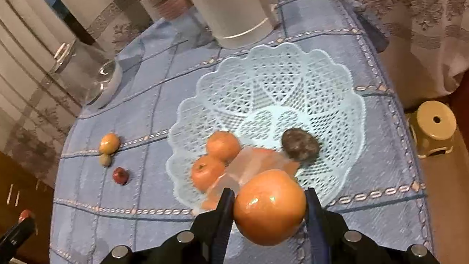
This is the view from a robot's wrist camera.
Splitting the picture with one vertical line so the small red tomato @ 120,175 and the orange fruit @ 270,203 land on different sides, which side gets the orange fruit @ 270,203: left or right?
right
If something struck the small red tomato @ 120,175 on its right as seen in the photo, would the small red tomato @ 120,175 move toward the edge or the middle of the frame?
the edge
